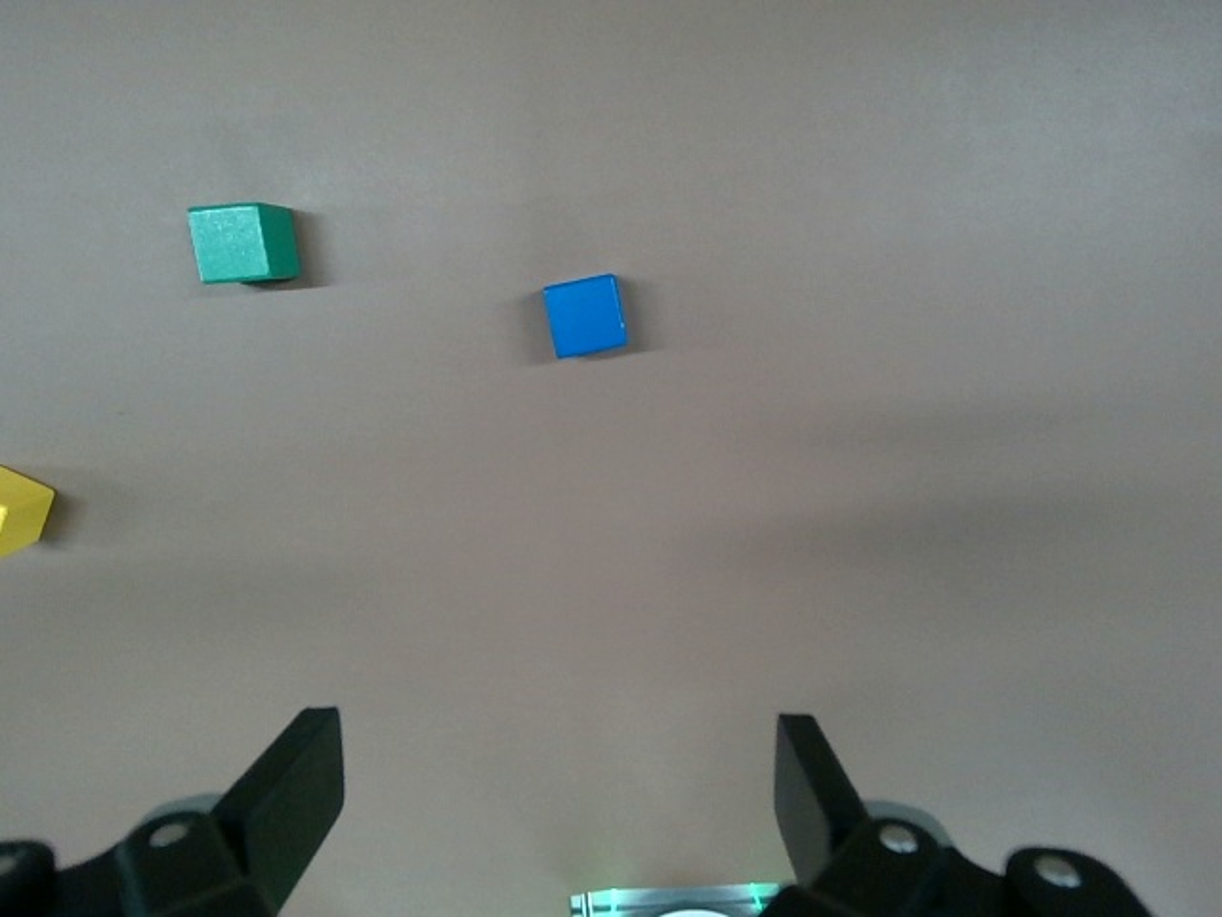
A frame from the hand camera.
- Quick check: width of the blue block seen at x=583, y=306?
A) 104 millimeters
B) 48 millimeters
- B
